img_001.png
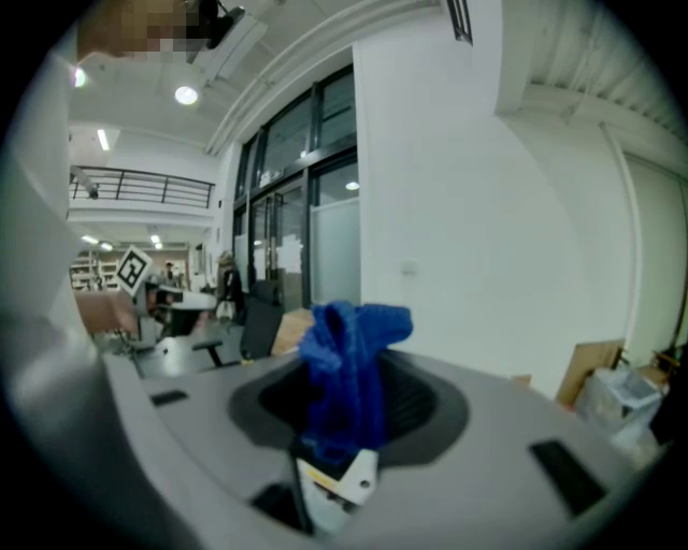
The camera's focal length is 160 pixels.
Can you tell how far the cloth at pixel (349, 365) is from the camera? 8.5 centimeters.
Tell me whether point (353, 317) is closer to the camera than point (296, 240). Yes.
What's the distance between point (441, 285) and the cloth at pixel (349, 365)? 111.3 centimeters.
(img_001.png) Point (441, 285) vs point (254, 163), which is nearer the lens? Point (441, 285).
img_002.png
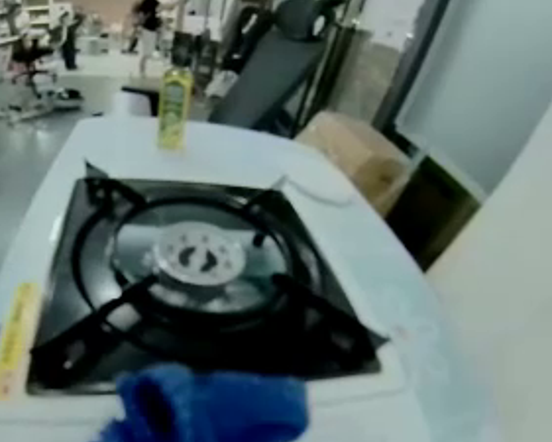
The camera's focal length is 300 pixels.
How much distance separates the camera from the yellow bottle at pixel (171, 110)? 51.9 centimeters.
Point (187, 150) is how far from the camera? 57.1 centimeters.
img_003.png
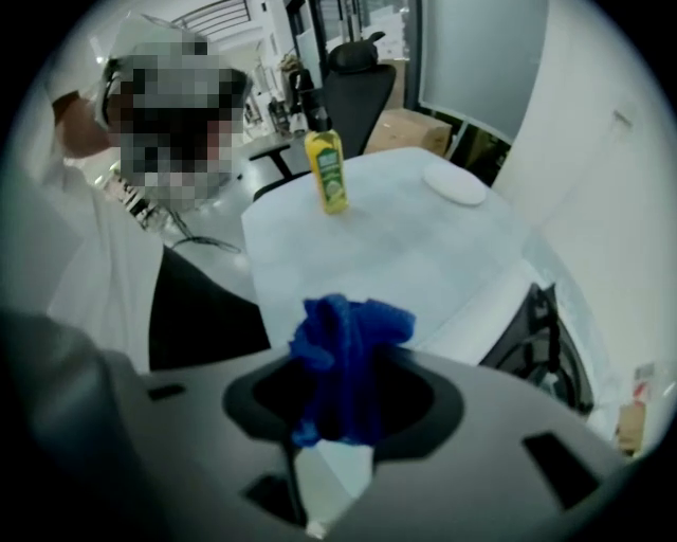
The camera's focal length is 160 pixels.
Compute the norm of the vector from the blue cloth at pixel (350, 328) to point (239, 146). 505.0 centimeters.
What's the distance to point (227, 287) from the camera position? 110.7 centimeters.
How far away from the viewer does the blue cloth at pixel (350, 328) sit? 8.2 centimeters.
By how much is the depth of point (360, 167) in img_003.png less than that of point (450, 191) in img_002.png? 127.4 centimeters.
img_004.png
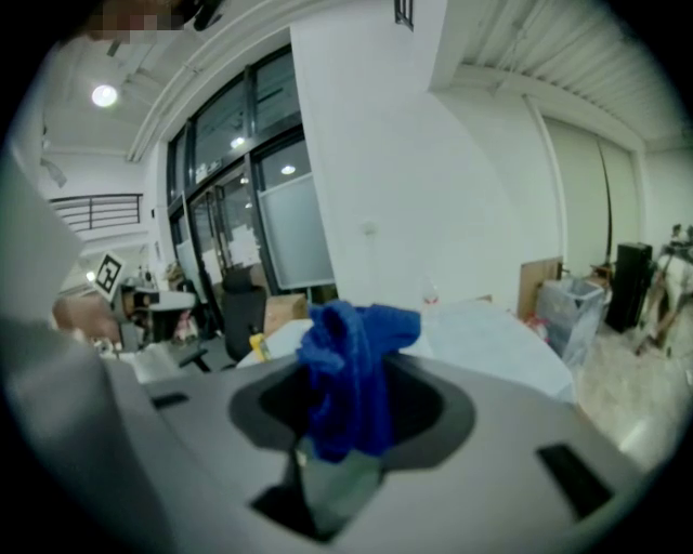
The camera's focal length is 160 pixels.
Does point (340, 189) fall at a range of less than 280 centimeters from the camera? Yes.
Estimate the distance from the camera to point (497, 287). 115.8 centimeters.
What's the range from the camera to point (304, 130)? 119.3 centimeters.
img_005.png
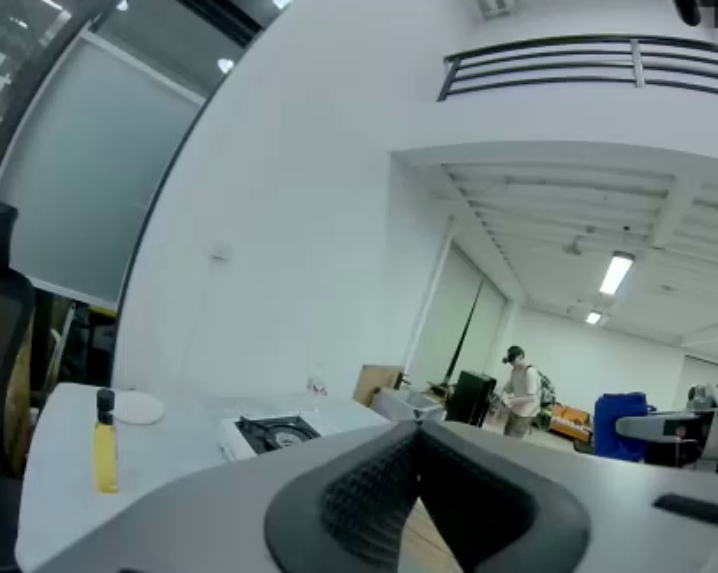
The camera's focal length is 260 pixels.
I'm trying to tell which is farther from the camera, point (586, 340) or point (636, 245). Point (586, 340).
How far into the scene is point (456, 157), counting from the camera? 166.5 centimeters.
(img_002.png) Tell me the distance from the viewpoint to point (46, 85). 309.4 centimeters.
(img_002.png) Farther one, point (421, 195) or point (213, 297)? Point (421, 195).
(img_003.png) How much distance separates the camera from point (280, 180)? 86.0 centimeters.
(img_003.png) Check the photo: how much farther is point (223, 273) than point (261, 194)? 37.2 centimeters.
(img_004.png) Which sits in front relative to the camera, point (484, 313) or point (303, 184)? Point (484, 313).
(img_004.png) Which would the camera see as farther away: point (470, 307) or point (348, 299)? Point (348, 299).
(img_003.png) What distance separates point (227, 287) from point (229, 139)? 457.7 centimeters.
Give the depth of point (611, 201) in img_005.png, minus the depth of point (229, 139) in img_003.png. -155.7 centimeters.
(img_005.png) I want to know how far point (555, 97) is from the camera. 111.5 centimeters.
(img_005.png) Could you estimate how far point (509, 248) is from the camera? 338.1 centimeters.
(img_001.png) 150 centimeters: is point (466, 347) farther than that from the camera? No.
